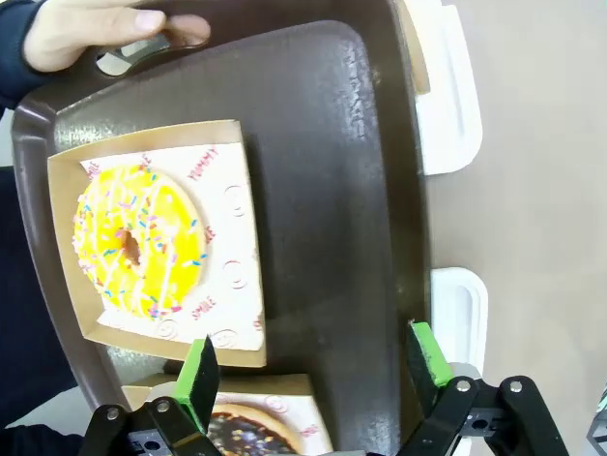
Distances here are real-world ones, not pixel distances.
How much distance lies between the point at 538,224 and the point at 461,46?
0.724 feet

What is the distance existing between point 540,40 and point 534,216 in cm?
21.2

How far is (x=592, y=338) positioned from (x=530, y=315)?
0.433ft

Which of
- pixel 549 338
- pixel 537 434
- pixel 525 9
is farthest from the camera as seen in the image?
pixel 549 338

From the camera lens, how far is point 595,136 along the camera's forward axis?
1.013 ft

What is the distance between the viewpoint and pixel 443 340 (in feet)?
1.310

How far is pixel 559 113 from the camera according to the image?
31.6 centimetres

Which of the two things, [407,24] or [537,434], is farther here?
[407,24]

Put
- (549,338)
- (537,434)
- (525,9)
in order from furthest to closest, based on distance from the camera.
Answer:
(549,338)
(525,9)
(537,434)

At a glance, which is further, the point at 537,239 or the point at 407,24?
the point at 537,239

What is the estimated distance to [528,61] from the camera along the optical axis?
0.311 meters

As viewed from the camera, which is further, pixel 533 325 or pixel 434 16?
pixel 533 325

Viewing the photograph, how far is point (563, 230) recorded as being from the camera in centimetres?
34.4

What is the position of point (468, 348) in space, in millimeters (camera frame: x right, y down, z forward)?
(204, 148, 383)

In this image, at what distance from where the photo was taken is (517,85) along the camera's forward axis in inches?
12.64

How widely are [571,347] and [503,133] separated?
0.315 metres

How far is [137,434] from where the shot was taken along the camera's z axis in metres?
0.083

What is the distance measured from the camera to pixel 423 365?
0.111 m

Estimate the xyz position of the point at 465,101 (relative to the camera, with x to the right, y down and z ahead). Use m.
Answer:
(0.166, -0.130, 0.317)

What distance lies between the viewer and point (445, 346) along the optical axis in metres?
0.400

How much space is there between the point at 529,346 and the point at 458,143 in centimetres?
28.7

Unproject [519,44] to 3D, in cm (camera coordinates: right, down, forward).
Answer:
(24.8, -21.2, 30.8)

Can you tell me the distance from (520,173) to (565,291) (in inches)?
6.74
